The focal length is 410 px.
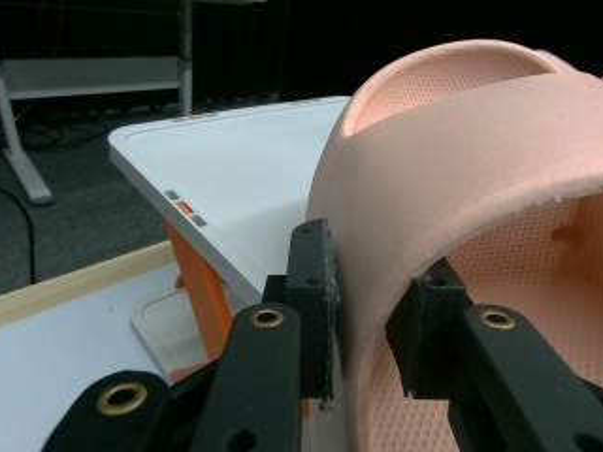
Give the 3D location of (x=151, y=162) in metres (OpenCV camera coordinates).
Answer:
(-0.086, -0.036, 0.240)

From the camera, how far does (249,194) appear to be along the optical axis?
0.229m

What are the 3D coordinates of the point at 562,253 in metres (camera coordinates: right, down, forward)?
(0.111, 0.012, 0.168)

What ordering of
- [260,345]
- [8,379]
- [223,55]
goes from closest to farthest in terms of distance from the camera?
[260,345] → [8,379] → [223,55]

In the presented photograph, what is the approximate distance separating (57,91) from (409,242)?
6.608ft

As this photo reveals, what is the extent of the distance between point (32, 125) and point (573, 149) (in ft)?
7.684

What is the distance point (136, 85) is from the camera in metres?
1.932

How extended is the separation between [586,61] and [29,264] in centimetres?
171.5

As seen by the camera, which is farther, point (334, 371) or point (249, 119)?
point (249, 119)

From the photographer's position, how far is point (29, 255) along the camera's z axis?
132.6cm

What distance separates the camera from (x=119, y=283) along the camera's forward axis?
1.278ft

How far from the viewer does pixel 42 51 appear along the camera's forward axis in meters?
1.728

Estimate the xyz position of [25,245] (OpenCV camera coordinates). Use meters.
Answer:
(-0.890, 0.065, 1.357)

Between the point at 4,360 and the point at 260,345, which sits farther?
the point at 4,360

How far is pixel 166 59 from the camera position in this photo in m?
1.946

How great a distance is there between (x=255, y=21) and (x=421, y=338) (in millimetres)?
2638

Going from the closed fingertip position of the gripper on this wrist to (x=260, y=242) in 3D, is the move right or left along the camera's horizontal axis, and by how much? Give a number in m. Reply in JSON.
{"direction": "left", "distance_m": 0.034}

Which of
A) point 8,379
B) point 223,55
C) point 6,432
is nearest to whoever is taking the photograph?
point 6,432

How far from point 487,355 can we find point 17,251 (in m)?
1.575

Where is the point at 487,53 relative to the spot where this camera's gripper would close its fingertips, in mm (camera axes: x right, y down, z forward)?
(61, -78, 51)

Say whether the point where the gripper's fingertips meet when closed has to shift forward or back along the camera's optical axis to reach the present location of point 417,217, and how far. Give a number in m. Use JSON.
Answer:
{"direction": "back", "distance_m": 0.036}

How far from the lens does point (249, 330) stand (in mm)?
68

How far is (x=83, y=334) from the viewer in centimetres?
34.0

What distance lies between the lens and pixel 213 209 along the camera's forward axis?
210 millimetres

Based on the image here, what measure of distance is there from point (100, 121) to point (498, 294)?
7.571 feet

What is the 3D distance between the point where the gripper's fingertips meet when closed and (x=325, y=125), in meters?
0.234

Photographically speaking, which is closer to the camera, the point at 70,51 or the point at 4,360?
the point at 4,360
